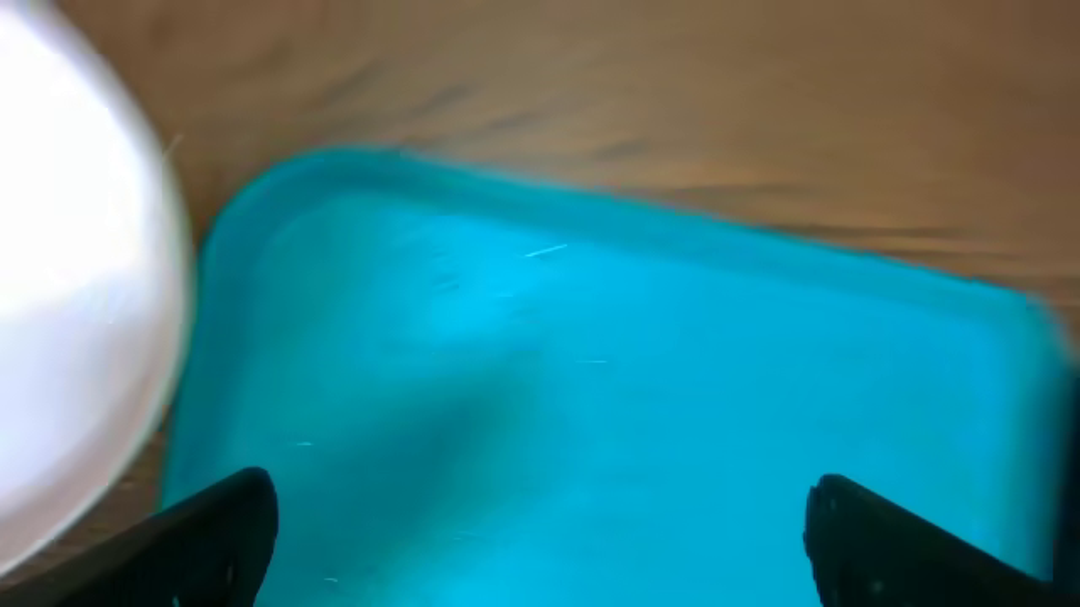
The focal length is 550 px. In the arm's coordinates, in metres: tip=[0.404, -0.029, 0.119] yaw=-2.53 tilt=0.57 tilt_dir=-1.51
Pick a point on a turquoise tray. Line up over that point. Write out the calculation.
Turquoise tray: at (545, 380)
Going straight down, the gripper lands at: (439, 396)
Gap right in the picture: about 0.044 m
Gap up in the picture: about 0.005 m
Picture right, in the arm's axes = (cos(yaw), sin(yaw)) = (cos(-2.53), sin(-2.53)) = (-0.819, -0.574)
Picture up, in the arm's axes = (-sin(yaw), cos(yaw)) = (0.574, -0.819)
Move = gap right * picture right + gap up * picture up = 0.044 * (-0.819, -0.574) + 0.005 * (0.574, -0.819) = (-0.033, -0.029) m
Target = tip + move = (0.404, -0.029) + (-0.033, -0.029) = (0.371, -0.058) m
Distance to move = sqrt((-0.033)^2 + (-0.029)^2) = 0.044 m
Lined up before moving (within 0.02 m)? 0.044 >= 0.02, so no
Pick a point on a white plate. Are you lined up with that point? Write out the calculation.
White plate: at (95, 289)
Going straight down, the gripper lands at: (439, 396)
Gap right in the picture: about -0.110 m
Gap up in the picture: about 0.038 m
Picture right, in the arm's axes = (cos(yaw), sin(yaw)) = (cos(-2.53), sin(-2.53)) = (-0.819, -0.574)
Picture up, in the arm's axes = (-sin(yaw), cos(yaw)) = (0.574, -0.819)
Move = gap right * picture right + gap up * picture up = -0.110 * (-0.819, -0.574) + 0.038 * (0.574, -0.819) = (0.112, 0.032) m
Target = tip + move = (0.404, -0.029) + (0.112, 0.032) = (0.516, 0.003) m
Distance to move = sqrt(0.112^2 + 0.032^2) = 0.116 m
Lined up (within 0.02 m)? 0.116 >= 0.02, so no
